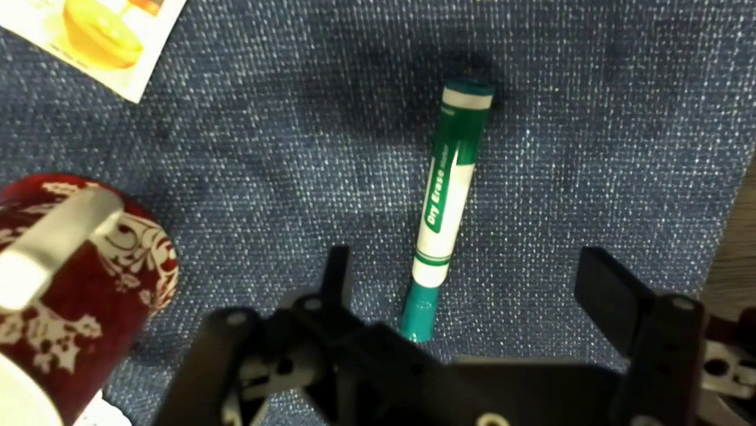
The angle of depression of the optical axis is 62 degrees.
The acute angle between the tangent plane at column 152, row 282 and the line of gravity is 0 degrees.
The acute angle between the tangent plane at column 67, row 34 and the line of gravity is 86 degrees.
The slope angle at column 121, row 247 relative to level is 88 degrees.
